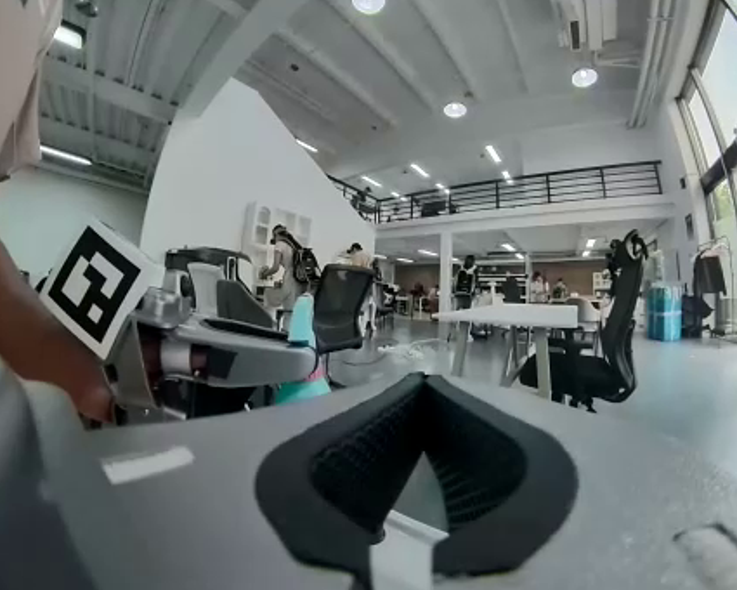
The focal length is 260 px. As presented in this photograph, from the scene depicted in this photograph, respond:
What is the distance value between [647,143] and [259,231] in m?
7.806

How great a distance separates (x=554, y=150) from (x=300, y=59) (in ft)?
20.969

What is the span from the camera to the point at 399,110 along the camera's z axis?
641.0 centimetres

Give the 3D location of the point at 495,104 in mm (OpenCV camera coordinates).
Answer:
(3214, -5036, 5273)

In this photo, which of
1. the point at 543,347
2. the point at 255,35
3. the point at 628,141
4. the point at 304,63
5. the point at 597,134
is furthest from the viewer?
the point at 304,63

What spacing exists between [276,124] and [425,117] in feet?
16.518

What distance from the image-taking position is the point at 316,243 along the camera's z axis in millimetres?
4533

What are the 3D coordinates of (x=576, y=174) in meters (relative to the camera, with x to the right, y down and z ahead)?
(4.552, -2.587, 4.229)

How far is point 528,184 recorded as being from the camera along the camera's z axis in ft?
16.484

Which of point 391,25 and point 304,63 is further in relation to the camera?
point 304,63

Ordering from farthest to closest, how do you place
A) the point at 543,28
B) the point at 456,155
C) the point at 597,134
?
the point at 456,155 > the point at 597,134 > the point at 543,28

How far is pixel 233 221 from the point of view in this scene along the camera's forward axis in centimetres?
343.2

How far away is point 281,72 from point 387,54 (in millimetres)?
2633

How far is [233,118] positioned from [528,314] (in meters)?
4.186

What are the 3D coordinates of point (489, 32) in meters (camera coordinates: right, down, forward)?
(2.202, -5.261, 3.285)

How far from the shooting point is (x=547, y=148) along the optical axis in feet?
15.295

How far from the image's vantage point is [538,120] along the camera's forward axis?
464.6 centimetres

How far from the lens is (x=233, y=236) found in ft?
11.380

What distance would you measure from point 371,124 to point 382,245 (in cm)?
383.5

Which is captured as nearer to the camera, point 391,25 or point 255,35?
point 255,35

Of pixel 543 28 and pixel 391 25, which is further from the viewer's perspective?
pixel 391 25

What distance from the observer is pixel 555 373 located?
111.3cm

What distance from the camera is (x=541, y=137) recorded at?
4.712 meters
